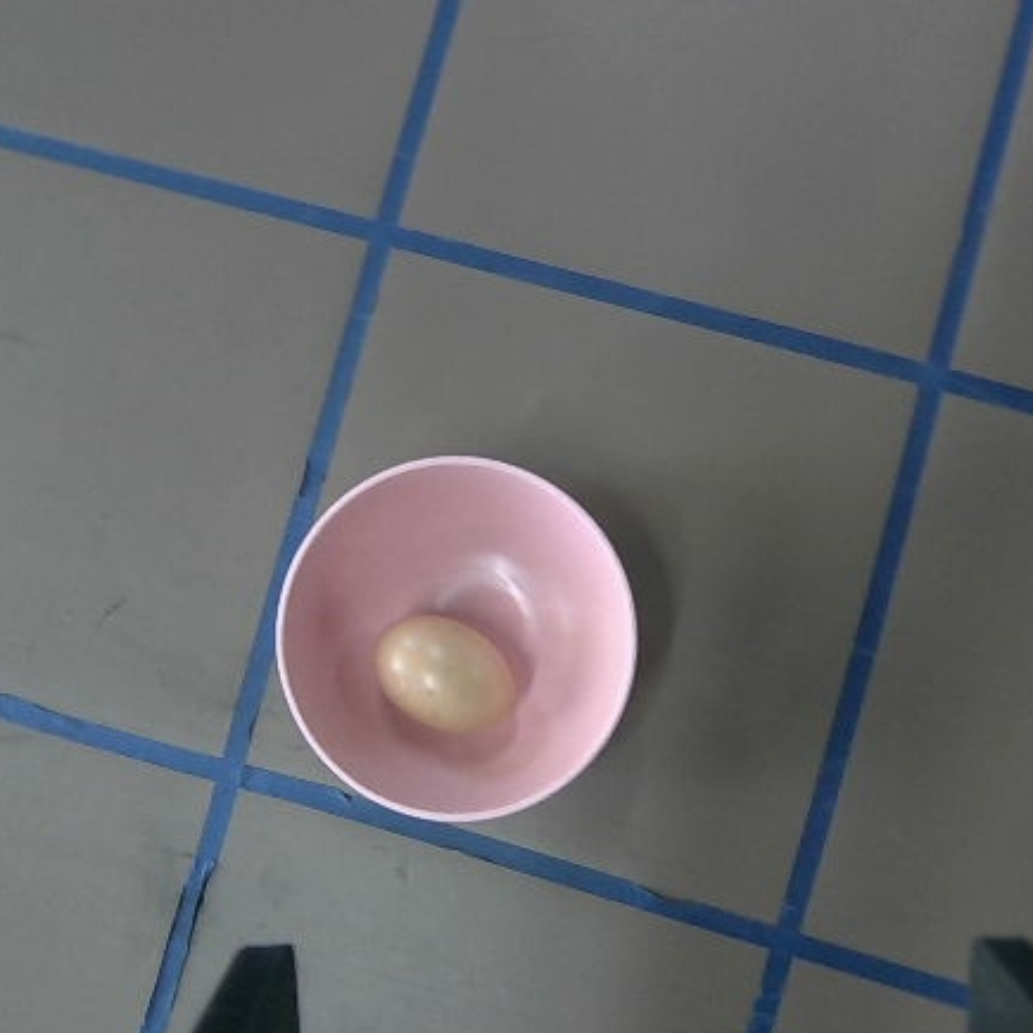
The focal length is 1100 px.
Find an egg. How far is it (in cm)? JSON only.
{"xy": [442, 670], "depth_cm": 42.7}
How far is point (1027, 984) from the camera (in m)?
0.131
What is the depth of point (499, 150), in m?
0.477
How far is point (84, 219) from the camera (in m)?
0.488
